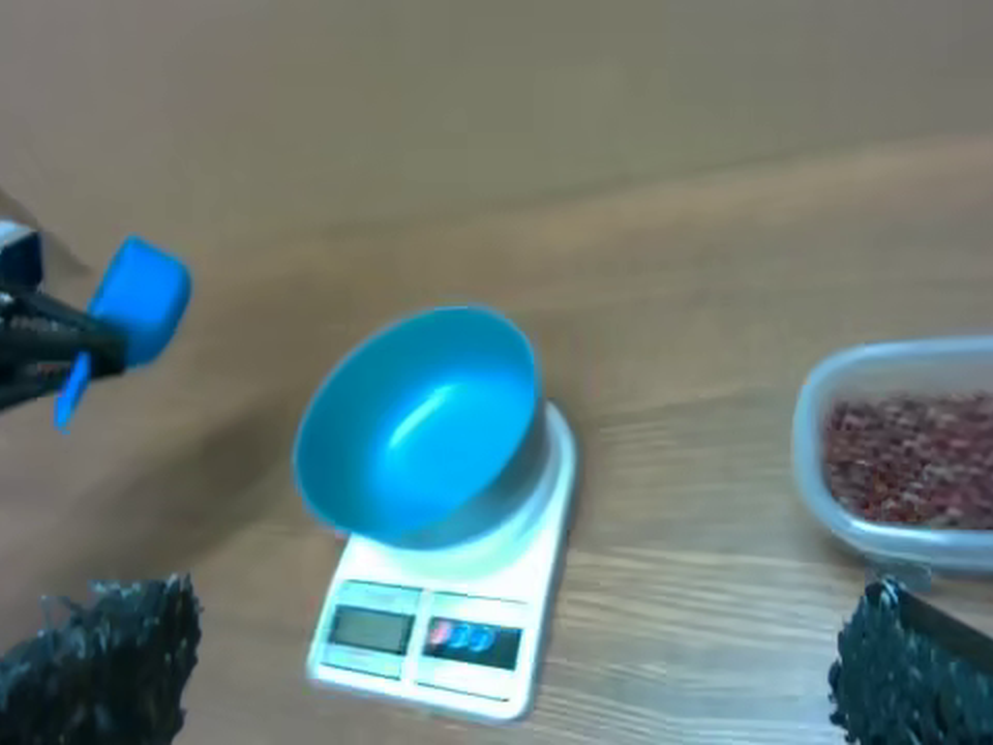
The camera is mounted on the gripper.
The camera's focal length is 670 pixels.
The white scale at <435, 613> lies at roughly 41.6 centimetres from the camera.
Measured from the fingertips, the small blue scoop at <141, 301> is 43.0 centimetres away.
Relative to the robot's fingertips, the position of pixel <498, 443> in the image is higher.
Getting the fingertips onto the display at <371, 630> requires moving 10.2 centimetres left, 25.8 centimetres down and 24.7 centimetres forward.
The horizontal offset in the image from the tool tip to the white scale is 5.9 centimetres left.
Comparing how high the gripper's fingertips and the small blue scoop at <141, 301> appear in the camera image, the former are lower.
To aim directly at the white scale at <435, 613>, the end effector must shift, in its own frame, down.
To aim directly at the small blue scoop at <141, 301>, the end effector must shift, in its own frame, down.
